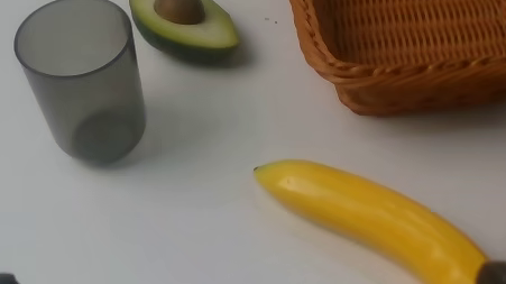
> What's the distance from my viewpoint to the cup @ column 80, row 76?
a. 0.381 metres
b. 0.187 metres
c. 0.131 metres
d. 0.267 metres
a
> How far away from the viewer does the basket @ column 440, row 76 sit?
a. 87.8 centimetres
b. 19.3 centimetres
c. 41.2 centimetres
c
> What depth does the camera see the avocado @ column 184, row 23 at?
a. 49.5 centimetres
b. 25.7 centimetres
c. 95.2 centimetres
a
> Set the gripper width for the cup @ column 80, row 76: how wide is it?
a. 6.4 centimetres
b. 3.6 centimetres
a
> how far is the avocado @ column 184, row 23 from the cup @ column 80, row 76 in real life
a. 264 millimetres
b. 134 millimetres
b
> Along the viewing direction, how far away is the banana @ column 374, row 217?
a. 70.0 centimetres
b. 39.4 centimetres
b
